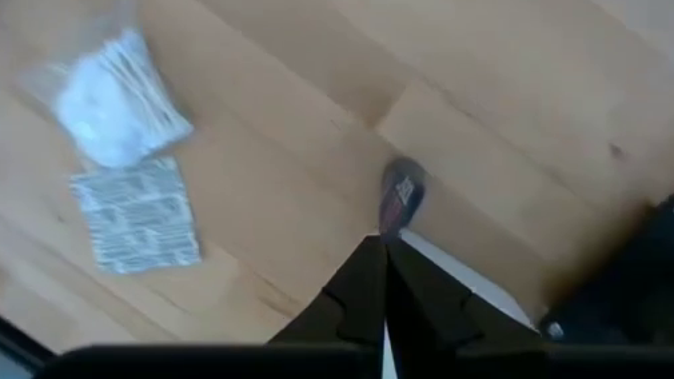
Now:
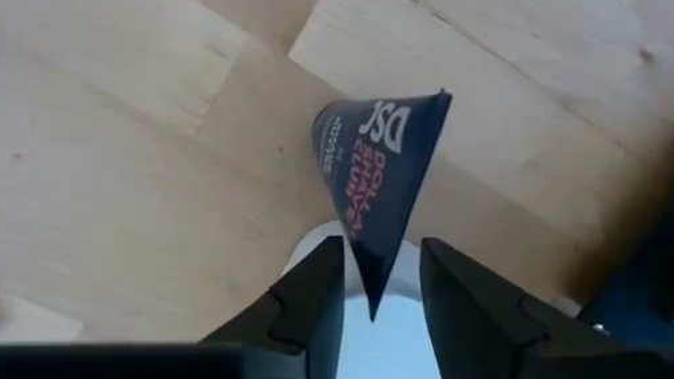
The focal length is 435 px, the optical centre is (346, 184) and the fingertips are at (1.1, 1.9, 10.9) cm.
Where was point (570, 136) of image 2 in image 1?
[557, 198]
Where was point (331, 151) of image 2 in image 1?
[384, 193]
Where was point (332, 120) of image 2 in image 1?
[391, 173]
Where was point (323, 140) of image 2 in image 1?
[385, 183]
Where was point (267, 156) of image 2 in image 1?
[354, 186]
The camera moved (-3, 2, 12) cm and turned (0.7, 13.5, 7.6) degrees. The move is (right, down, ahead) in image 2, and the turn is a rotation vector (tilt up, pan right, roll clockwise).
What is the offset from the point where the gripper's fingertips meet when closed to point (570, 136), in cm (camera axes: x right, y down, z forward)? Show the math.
Match in image 1: (557, 198)
Lens distortion: small
With the camera's turn undone = (557, 198) rotated by (-0.7, -13.5, -7.6) degrees = (442, 183)
Shift in x = 442 - 570 = -128 px
Pixels from centre = 442 - 346 = 96 px
Depth = (focal length * move right - pixels from centre * move ahead) / shift = (435 * (-3) - 96 * 12) / (-128) = (-1305 - 1152) / (-128) = -2457 / (-128) = 19.2 cm
Right of the camera = (x - centre x) * depth / focal length = (570 - 346) * 19.2 / 435 = 9.9 cm
Down from the camera = (y - centre y) * depth / focal length = (136 - 184) * 19.2 / 435 = -2.1 cm
Offset = (right, down, depth) - fingertips = (9.9, -2.1, 19.2) - (1.1, 1.9, 10.9) = (8.8, -4.0, 8.3) cm
Between the fingers? no
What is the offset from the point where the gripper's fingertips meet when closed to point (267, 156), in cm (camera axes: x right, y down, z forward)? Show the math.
Match in image 1: (354, 186)
Lens distortion: small
With the camera's turn undone = (354, 186) rotated by (-0.7, -13.5, -7.6) degrees = (251, 197)
Shift in y = 197 - 156 = 41 px
Pixels from centre = 197 - 184 = 13 px
Depth = (focal length * move down - pixels from centre * move ahead) / shift = (435 * 2 - 13 * 12) / 41 = (870 - 156) / 41 = 714 / 41 = 17.4 cm
Right of the camera = (x - centre x) * depth / focal length = (267 - 346) * 17.4 / 435 = -3.2 cm
Down from the camera = (y - centre y) * depth / focal length = (156 - 184) * 17.4 / 435 = -1.1 cm
Offset = (right, down, depth) - fingertips = (-3.2, -1.1, 17.4) - (1.1, 1.9, 10.9) = (-4.3, -3.0, 6.5) cm
Between the fingers? no
